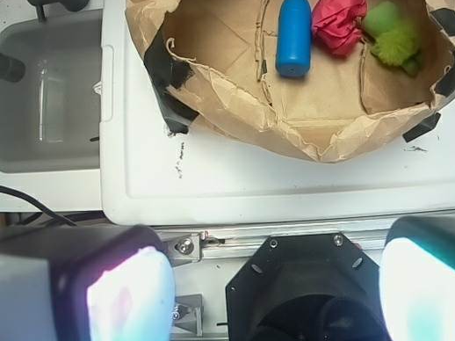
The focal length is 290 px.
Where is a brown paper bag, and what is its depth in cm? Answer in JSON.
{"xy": [220, 115], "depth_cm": 18.1}
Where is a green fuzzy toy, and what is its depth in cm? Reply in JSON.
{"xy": [393, 38], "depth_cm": 26.8}
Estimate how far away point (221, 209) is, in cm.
28.6
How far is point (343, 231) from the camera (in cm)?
28.0
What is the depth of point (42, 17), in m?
0.32
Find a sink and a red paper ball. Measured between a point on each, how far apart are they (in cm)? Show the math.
Sink: pixel (49, 103), depth: about 33.9 cm
Red paper ball: pixel (340, 20), depth: about 25.9 cm
Gap in the image plane: about 33.9 cm
Depth gap = 33.9 - 25.9 = 8.0 cm
Total distance = sqrt(gap in the image plane^2 + depth gap^2) = sqrt(33.9^2 + 8.0^2) = 34.8 cm
